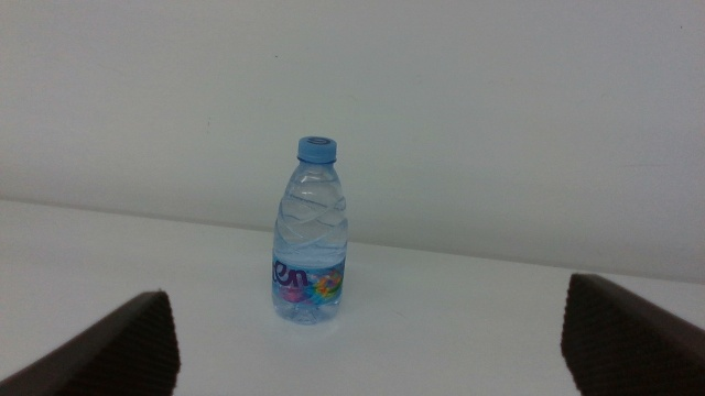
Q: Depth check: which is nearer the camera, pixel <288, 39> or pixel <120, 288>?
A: pixel <120, 288>
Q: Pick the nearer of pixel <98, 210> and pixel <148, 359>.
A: pixel <148, 359>
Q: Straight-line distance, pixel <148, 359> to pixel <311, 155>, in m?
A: 0.296
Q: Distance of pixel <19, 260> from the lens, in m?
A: 0.499
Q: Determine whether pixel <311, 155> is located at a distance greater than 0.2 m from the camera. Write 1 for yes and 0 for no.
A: 1
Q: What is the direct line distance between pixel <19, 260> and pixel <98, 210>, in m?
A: 0.186
